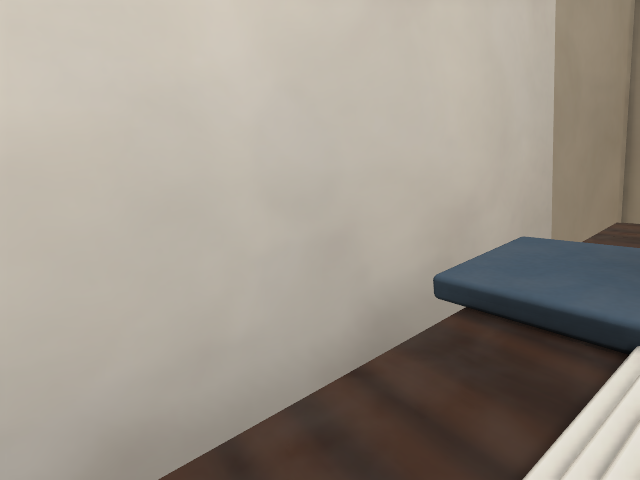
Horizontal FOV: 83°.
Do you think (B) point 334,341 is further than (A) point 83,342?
Yes

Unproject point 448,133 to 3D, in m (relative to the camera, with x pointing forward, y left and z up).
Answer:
(0.676, -0.242, 0.200)

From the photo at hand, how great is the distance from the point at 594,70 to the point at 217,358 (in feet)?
4.814

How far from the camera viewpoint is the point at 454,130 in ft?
2.249

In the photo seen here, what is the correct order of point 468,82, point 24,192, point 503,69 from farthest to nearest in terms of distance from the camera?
point 503,69, point 468,82, point 24,192

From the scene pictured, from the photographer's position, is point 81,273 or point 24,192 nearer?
point 24,192

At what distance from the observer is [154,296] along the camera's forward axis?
41.0cm

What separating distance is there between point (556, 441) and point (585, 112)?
55.47 inches

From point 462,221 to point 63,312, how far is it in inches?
26.47

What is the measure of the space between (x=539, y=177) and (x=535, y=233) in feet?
0.464

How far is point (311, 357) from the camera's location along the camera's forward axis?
55.0 cm

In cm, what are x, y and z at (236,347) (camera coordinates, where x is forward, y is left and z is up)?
(47.6, 11.1, -14.2)

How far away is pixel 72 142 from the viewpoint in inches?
13.81

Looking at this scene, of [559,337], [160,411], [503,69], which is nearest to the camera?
[559,337]

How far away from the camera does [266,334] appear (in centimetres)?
50.0

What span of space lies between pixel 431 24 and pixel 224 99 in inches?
16.20

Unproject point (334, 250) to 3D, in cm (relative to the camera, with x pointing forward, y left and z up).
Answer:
(55.2, -2.2, -1.6)

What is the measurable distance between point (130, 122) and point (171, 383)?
0.302 metres

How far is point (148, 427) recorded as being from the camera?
423 mm

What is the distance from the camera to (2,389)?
0.341 metres

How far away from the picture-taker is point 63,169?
0.349 meters

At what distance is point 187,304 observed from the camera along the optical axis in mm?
433
